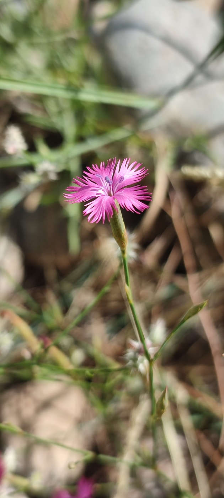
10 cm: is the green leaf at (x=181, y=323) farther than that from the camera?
yes
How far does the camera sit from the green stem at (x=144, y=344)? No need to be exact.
19 cm
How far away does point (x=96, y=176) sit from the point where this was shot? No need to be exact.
18 cm
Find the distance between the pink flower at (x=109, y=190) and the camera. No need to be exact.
18 cm
